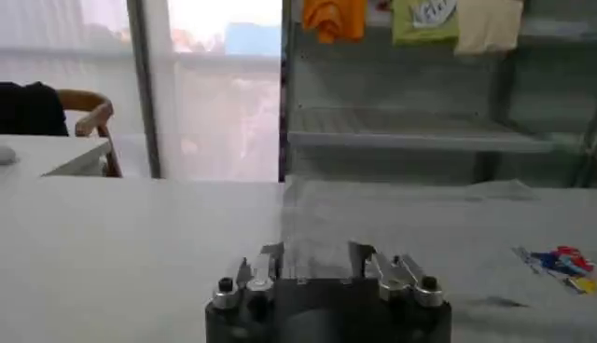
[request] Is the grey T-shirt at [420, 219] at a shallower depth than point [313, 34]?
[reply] Yes
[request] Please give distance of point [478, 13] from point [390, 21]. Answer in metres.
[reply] 0.257 metres
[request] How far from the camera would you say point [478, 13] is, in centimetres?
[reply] 88.8 centimetres
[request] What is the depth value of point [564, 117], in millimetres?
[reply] 1017 millimetres
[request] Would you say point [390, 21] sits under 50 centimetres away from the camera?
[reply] No
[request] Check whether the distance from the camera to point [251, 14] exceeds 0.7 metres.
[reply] Yes
